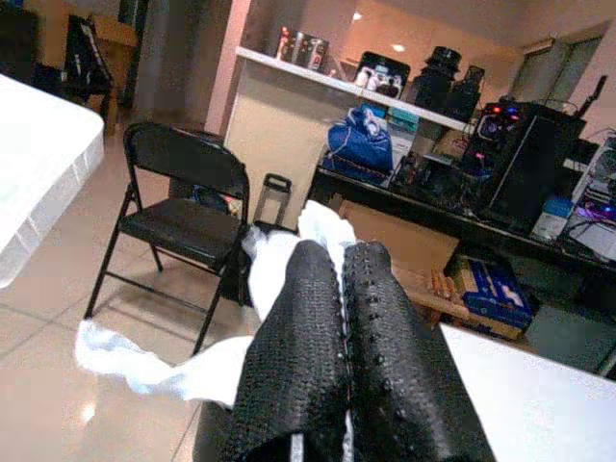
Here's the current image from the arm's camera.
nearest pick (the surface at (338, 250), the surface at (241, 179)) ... The surface at (338, 250)
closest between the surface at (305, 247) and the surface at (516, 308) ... The surface at (305, 247)
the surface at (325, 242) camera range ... 100 mm
